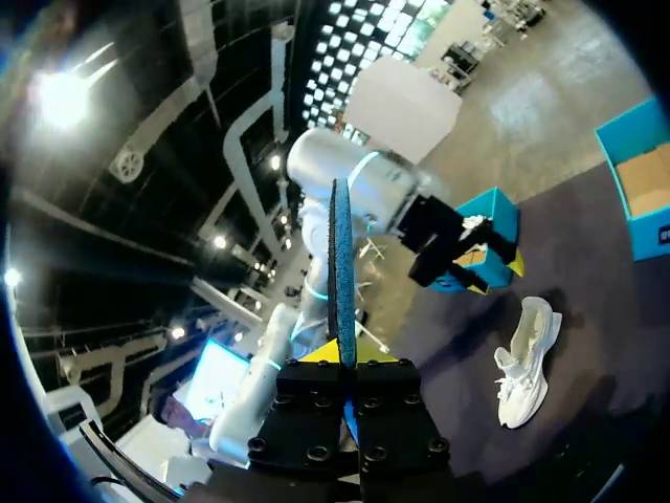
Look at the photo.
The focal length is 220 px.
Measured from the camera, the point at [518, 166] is 1.7 m away.
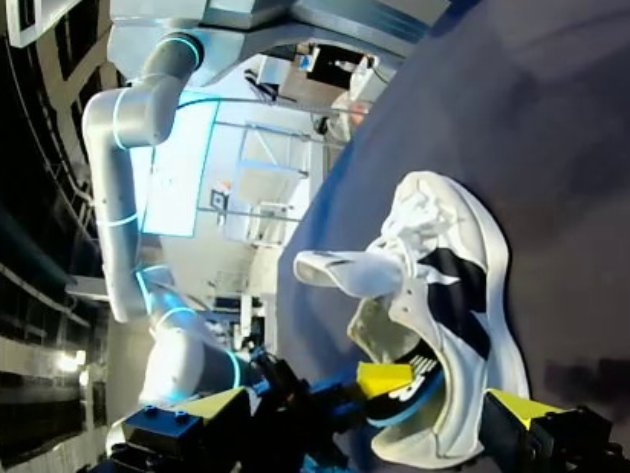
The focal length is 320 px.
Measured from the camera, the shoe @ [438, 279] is 0.2 m away.
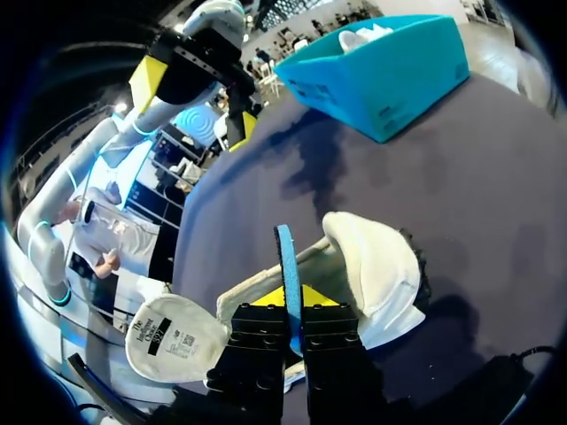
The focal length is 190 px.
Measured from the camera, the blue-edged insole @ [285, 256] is 0.1 m away.
